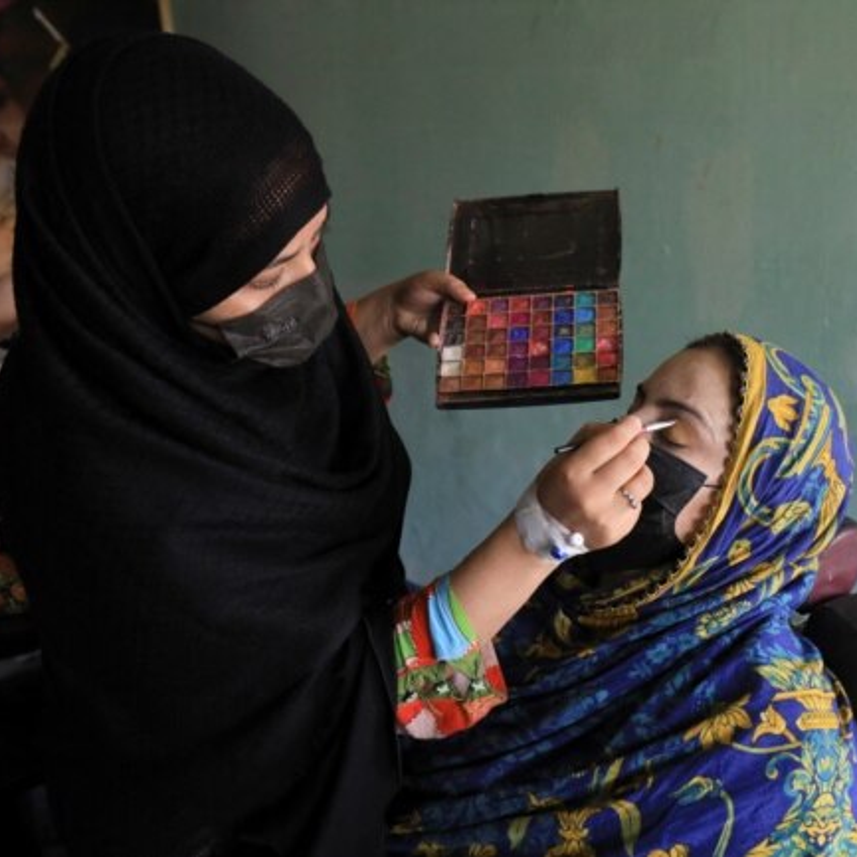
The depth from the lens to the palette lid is 127 cm.
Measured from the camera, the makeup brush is 118 cm away.
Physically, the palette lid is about 16 cm in length.
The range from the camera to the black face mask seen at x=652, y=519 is 120 cm.
